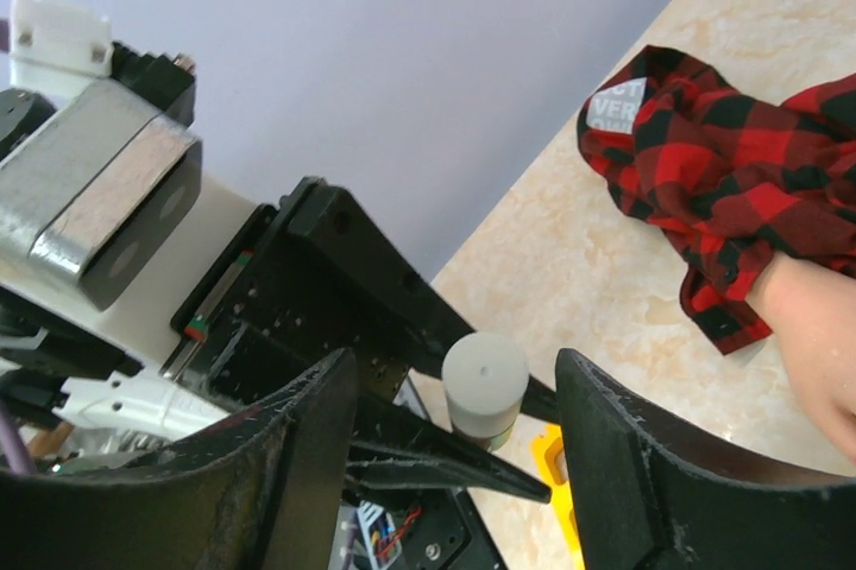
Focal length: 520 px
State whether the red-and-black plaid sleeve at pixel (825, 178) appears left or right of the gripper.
Right.

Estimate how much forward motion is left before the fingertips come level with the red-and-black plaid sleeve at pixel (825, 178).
About 169 millimeters.

